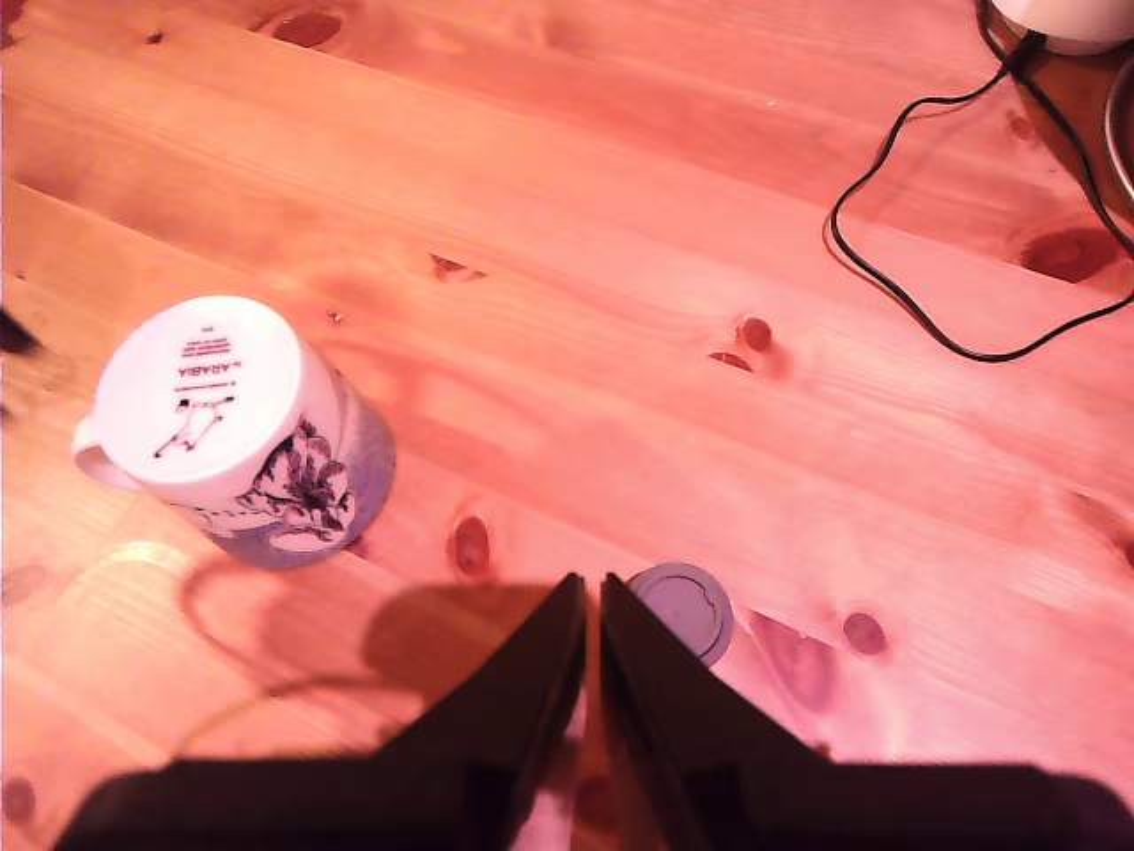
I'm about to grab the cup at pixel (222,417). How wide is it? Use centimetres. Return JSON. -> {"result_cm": 7.3}
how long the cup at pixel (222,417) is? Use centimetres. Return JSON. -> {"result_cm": 10.9}
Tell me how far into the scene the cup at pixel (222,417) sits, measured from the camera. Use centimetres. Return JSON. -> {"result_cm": 26.6}
